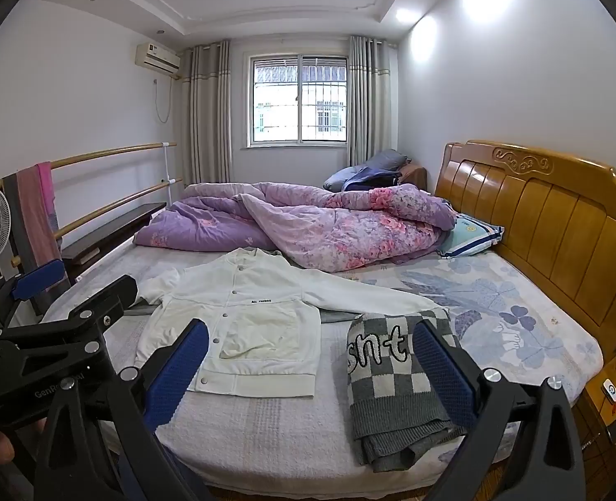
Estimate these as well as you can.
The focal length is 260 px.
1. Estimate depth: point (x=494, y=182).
111.5 cm
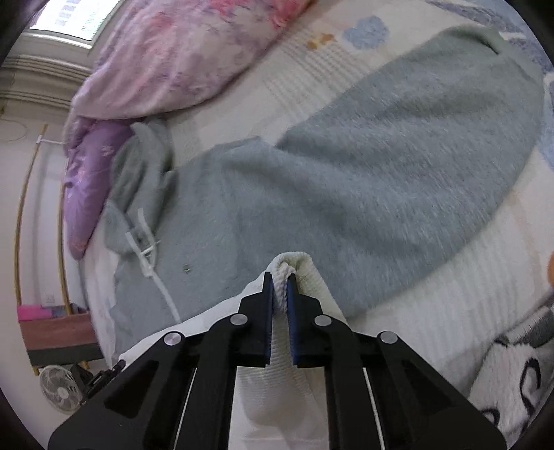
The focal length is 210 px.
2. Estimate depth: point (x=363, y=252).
15.4 cm
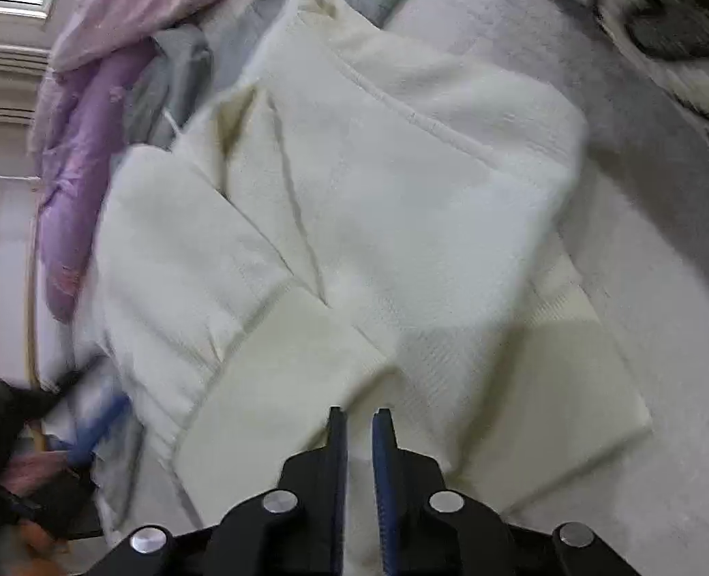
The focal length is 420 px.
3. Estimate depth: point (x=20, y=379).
160.2 cm
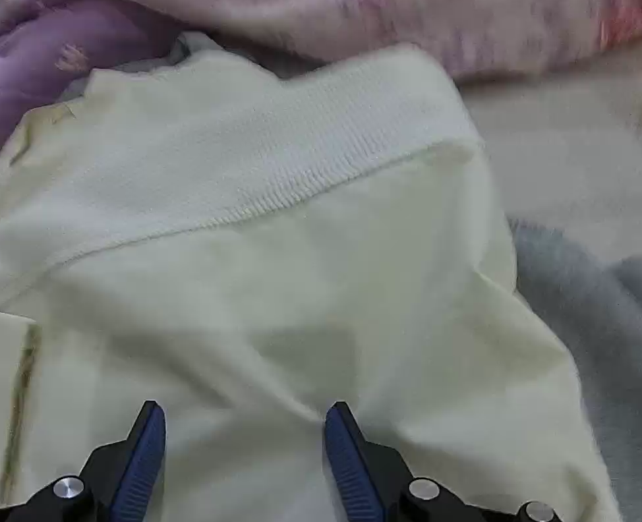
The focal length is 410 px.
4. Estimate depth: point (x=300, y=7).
24.9 cm
